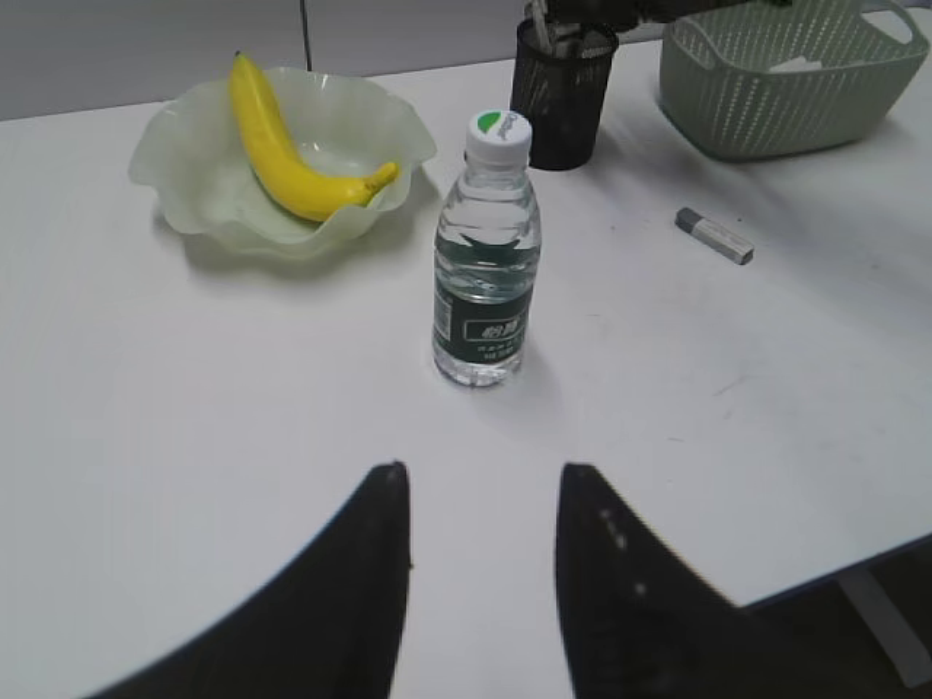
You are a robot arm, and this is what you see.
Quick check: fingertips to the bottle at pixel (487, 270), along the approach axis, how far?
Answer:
~262 mm
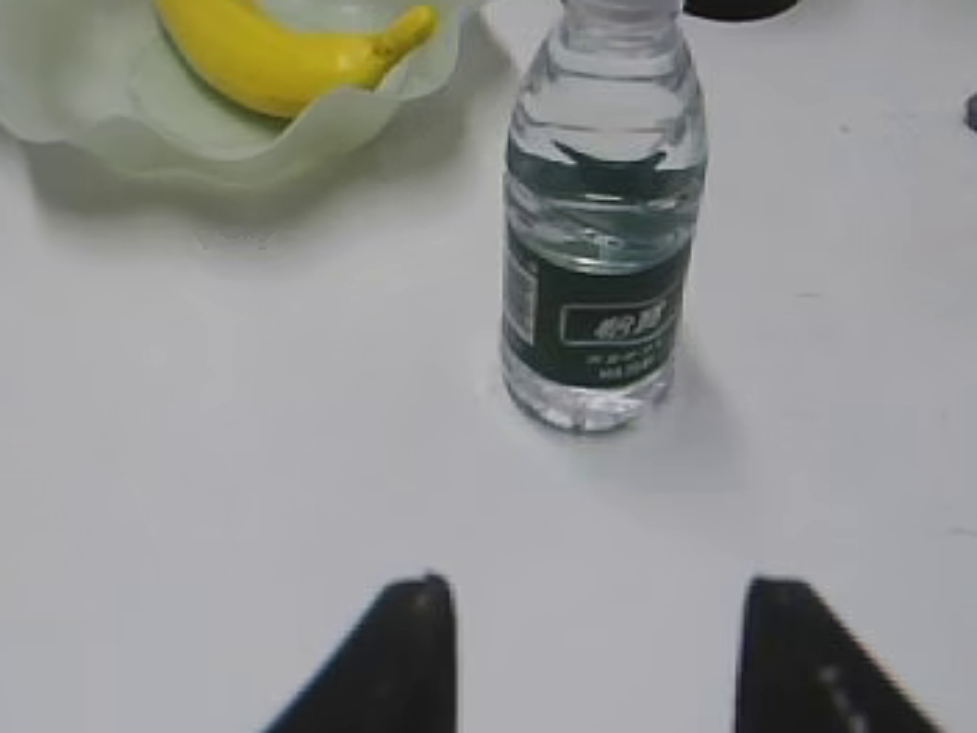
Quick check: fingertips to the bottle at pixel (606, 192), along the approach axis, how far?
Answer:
~260 mm
